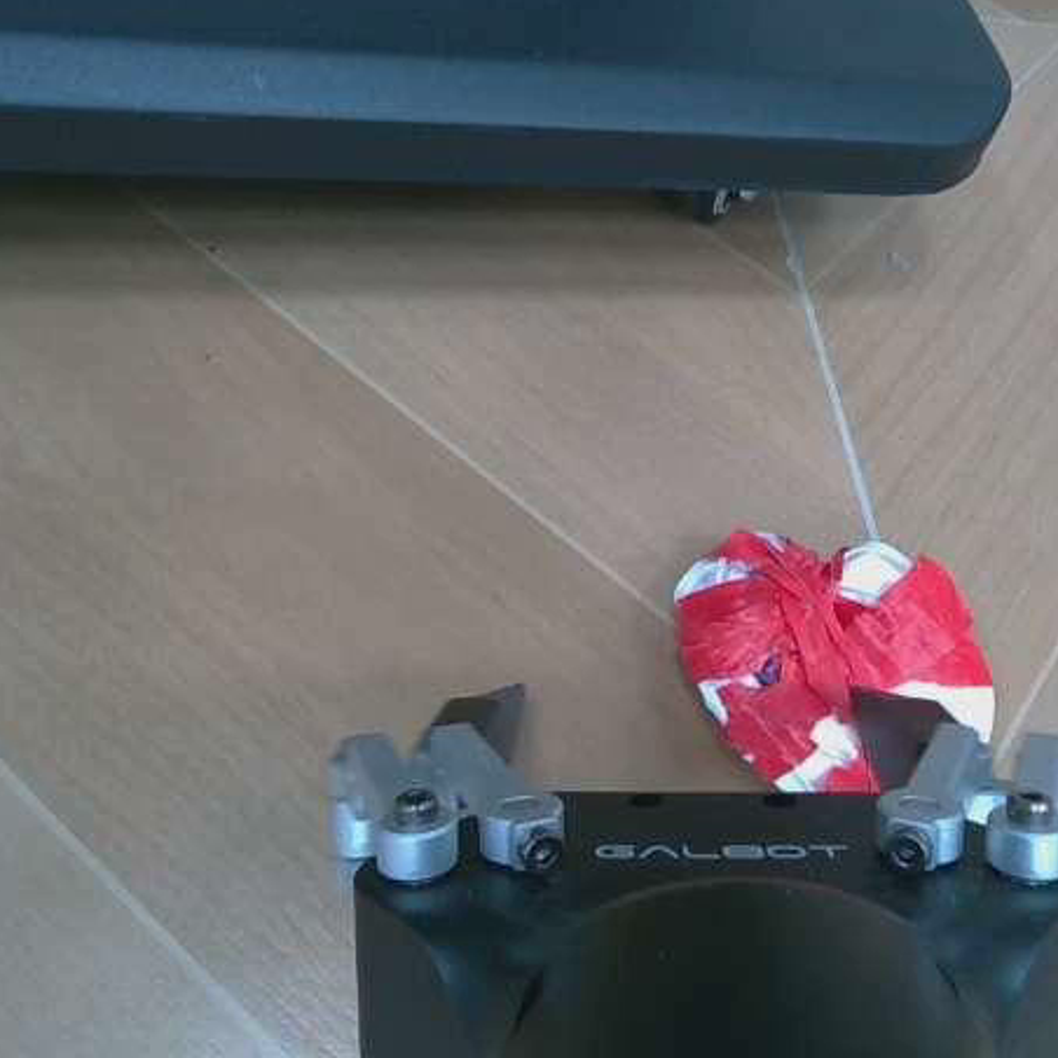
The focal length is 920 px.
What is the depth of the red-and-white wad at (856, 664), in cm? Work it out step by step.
True size ≈ 8.3 cm
Edges: (680, 659), (991, 668)
Apparent size = √((991 − 680)² + (668 − 659)²) = 311 px
Depth = focal length × true size / apparent size = 920 × 8.3 / 311 = 24.6 cm
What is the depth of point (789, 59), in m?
0.272
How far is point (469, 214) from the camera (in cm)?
33.7
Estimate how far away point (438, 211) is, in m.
0.335
